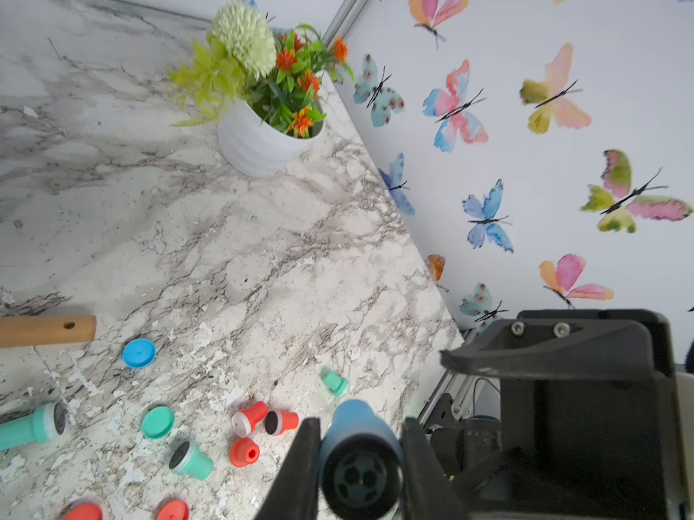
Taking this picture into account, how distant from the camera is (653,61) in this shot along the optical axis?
15.97 inches

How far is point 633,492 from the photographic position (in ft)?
0.334

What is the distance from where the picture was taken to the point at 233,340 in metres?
0.355

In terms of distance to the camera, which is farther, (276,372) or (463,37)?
(463,37)

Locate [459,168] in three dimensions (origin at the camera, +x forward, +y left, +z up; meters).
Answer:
(0.623, -0.242, 0.183)

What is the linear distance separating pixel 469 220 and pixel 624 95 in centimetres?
29.8

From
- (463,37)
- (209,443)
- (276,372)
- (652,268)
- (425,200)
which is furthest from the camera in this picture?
(425,200)

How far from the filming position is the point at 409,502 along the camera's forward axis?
60mm

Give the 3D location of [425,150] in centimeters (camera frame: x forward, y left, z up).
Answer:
(66.0, -17.8, 23.1)

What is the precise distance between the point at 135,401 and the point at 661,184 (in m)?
0.739

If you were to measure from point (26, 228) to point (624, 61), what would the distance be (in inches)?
29.82

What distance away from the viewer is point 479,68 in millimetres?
543

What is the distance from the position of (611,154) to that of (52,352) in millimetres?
751

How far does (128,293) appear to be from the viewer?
305 millimetres

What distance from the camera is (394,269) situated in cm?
59.8

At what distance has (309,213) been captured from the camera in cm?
49.9

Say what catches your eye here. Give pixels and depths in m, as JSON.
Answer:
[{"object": "loose blue cap", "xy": [139, 353], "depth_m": 0.293}, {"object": "wooden handle", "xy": [18, 332], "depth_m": 0.232}, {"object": "blue stamp", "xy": [359, 444], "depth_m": 0.080}]

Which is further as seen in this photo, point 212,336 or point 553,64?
point 553,64
